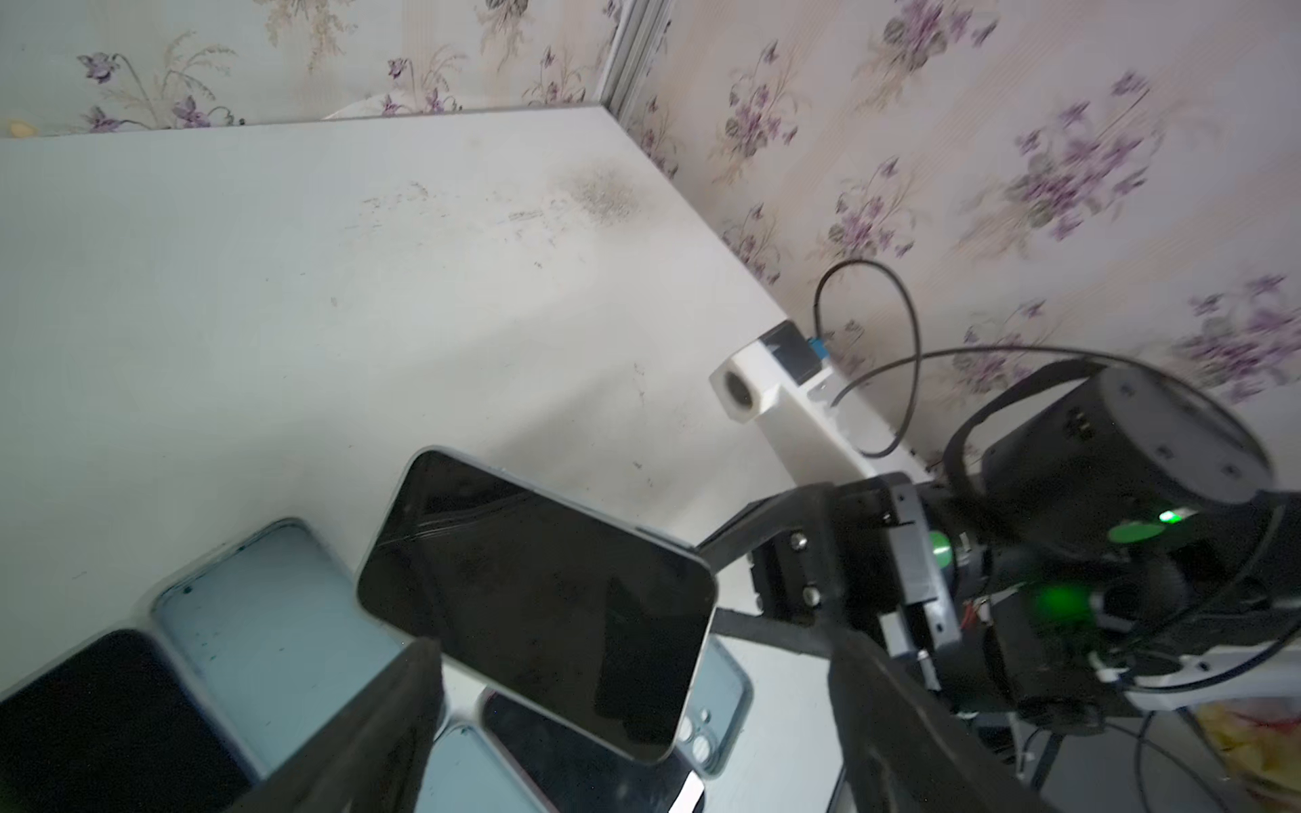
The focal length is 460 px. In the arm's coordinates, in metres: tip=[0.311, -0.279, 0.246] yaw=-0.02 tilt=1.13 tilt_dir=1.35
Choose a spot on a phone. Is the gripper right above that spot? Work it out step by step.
Phone: at (566, 605)
Spot straight below the gripper: (521, 706)
Offset right in the picture: about 0.009 m
Offset up in the picture: about 0.032 m
Picture right, in the arm's axes = (cos(yaw), sin(yaw)) = (cos(-0.02), sin(-0.02)) = (1.000, -0.020)
Picture up, in the arm's axes = (-sin(yaw), cos(yaw)) = (0.020, 1.000)
Move = offset right * picture right + offset up * picture up = 0.009 * (1.000, -0.020) + 0.032 * (0.020, 1.000) = (0.010, 0.032) m
New position = tip + move = (0.311, -0.279) + (0.010, 0.032) = (0.321, -0.247) m
Length of the move = sqrt(0.010^2 + 0.032^2) = 0.034 m
Lined up (within 0.02 m)? 0.034 >= 0.02, so no
